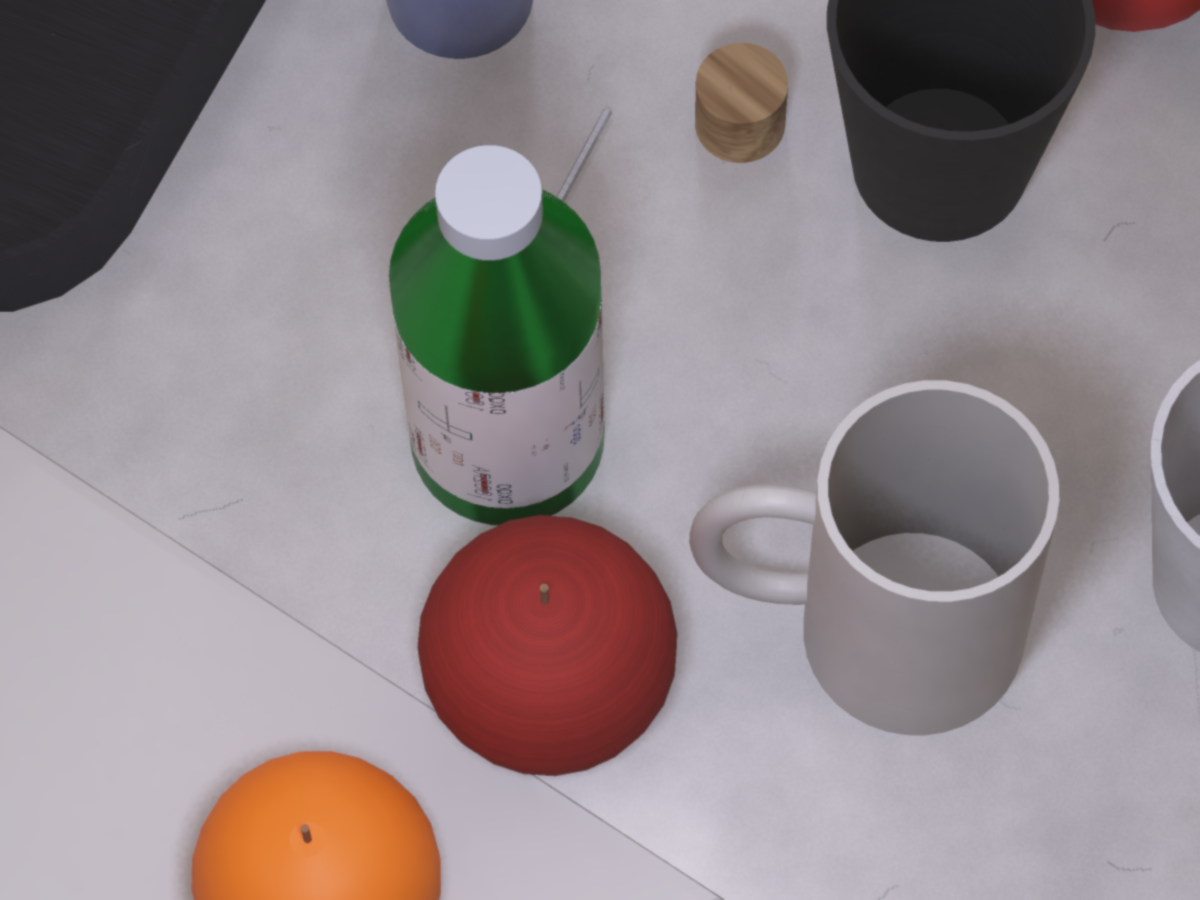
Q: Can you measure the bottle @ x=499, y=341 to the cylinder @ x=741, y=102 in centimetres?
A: roughly 18.2 cm
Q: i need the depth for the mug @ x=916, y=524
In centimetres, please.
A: roughly 122.8 cm
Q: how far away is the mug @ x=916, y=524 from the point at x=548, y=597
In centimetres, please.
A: roughly 14.1 cm
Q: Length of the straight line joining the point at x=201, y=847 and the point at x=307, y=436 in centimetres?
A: roughly 16.4 cm
